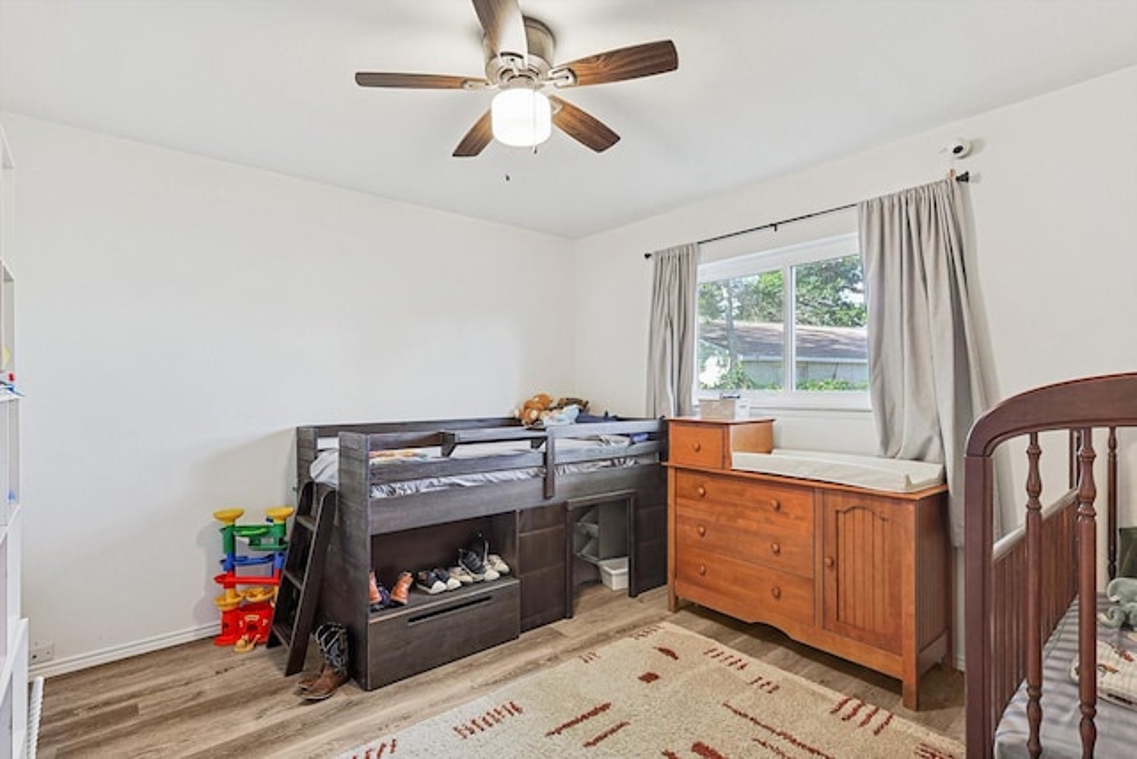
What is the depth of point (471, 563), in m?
2.830
